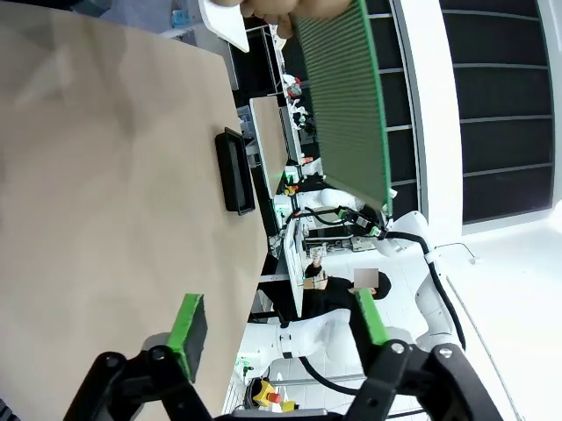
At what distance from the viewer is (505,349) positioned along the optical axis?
2386 mm

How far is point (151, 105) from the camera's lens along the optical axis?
40.3 centimetres

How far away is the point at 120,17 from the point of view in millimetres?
1443

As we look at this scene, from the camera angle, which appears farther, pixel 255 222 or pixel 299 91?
pixel 299 91

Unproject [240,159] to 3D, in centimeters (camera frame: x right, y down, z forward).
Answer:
(-9.9, -13.7, 76.5)

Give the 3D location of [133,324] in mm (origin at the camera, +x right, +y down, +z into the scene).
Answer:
(-156, 117, 301)

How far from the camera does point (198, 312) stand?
0.13 metres

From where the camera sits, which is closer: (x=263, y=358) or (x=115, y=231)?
(x=115, y=231)

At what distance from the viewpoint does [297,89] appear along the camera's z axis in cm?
396.8

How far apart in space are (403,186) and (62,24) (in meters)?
4.97

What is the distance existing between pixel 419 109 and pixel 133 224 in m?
4.48

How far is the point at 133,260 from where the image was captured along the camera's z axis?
32.4 cm

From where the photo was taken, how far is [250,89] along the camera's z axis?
4.42 m

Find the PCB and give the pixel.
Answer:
[347,96]

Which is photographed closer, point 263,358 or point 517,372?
point 263,358

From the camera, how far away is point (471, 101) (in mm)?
3786

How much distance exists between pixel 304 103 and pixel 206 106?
4.04 m

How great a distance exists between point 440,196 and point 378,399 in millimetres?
4974
